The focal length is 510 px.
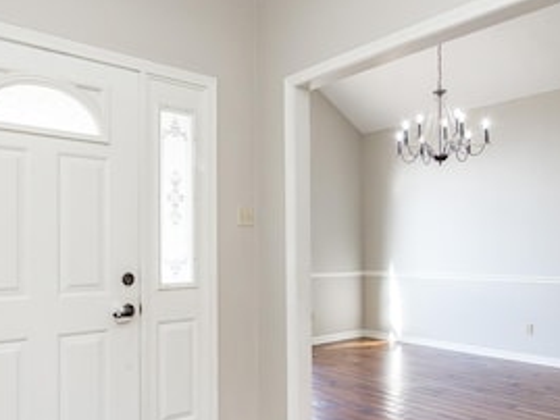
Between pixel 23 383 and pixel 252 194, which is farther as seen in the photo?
pixel 252 194

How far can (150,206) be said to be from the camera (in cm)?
270

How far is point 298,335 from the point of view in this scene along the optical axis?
9.61 feet

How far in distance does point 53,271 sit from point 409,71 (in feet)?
16.8

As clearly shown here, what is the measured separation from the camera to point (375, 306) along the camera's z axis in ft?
24.4

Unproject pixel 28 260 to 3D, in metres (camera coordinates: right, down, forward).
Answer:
(-1.18, 0.25, 2.24)

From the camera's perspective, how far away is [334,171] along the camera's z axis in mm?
7413

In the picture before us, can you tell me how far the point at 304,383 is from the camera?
292cm

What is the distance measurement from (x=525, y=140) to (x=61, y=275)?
17.8ft

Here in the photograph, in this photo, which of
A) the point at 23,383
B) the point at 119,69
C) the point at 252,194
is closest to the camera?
the point at 23,383

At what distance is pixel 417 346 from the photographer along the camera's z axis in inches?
265

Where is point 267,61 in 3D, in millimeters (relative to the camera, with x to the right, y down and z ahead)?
(-101, -902, 3235)

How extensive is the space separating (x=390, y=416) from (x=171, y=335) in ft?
6.50

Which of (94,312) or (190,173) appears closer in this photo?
(94,312)

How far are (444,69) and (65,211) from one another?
4880mm

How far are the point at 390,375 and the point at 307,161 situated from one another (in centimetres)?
300

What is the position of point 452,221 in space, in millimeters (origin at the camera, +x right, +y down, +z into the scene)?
(2147, 192, 6648)

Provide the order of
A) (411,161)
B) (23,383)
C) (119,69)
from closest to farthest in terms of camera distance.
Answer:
(23,383) → (119,69) → (411,161)

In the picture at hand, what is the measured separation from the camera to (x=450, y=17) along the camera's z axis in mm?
2303

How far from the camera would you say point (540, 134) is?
19.6 ft

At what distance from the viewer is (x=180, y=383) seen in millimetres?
2750

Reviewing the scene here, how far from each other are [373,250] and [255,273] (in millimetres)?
4633

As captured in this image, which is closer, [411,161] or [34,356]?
[34,356]
